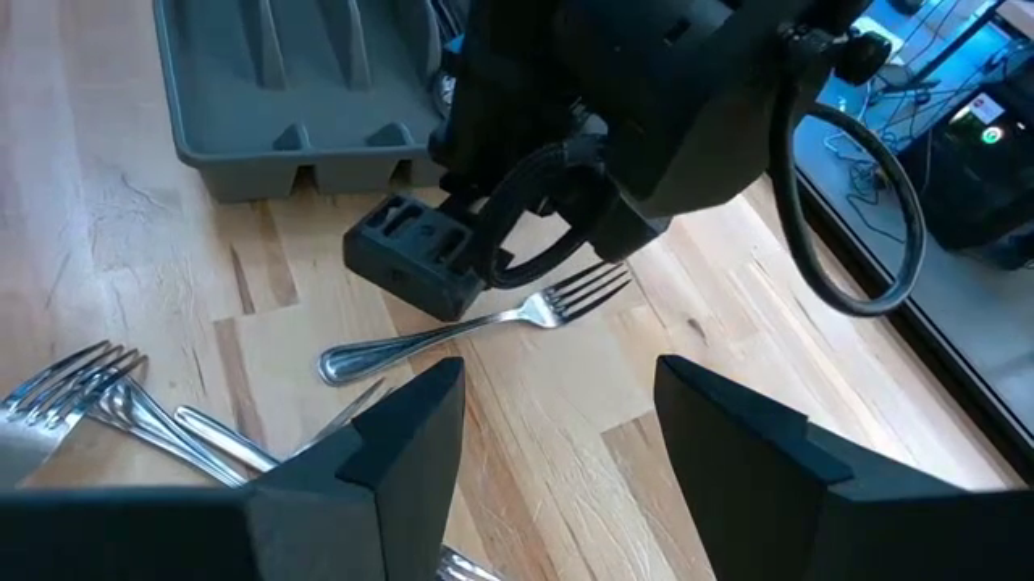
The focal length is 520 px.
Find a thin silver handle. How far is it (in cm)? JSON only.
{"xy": [349, 362], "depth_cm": 27.4}
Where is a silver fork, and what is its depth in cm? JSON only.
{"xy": [561, 304], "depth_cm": 34.0}
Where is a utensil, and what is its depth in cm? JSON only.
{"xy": [44, 409], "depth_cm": 21.9}
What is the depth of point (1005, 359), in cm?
192.5
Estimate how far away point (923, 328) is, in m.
0.431
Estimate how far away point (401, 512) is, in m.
0.063
